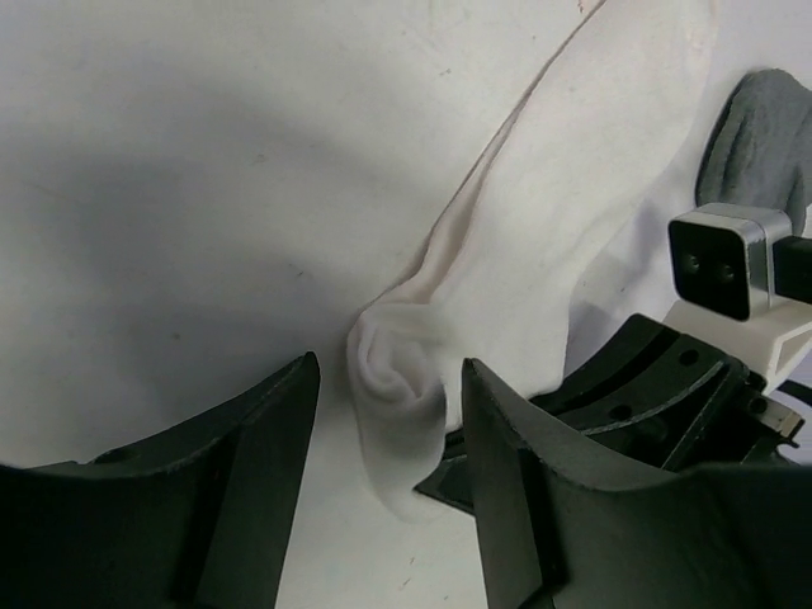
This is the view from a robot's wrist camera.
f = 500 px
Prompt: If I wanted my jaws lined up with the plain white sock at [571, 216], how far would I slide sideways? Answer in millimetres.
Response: 73 millimetres to the right

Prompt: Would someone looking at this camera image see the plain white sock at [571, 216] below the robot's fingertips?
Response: No

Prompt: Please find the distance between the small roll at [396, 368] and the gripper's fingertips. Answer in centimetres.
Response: Around 0.7 centimetres

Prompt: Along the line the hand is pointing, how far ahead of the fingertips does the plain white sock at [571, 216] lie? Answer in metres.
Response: Around 0.076 metres

